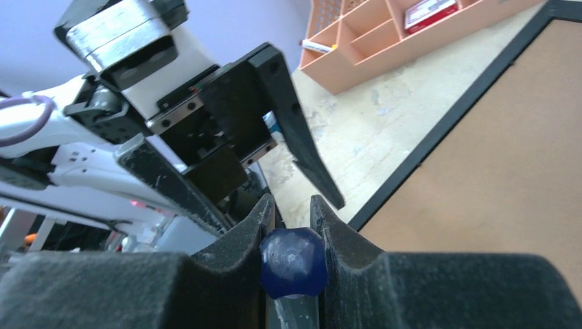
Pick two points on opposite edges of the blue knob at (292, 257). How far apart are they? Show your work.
Actual size ~ 2.0 cm
Endpoints: (290, 229), (295, 296)
Apparent size = sqrt((295 - 290)**2 + (296 - 229)**2) = 67 px
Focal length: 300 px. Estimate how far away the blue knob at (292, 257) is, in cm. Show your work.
Distance = focal length * actual size / apparent size = 300 * 2.0 / 67 = 9.0 cm
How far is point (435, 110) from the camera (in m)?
0.385
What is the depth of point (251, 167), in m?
0.659
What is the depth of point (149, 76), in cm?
18.3
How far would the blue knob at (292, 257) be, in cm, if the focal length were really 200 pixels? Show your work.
Distance = focal length * actual size / apparent size = 200 * 2.0 / 67 = 6.0 cm
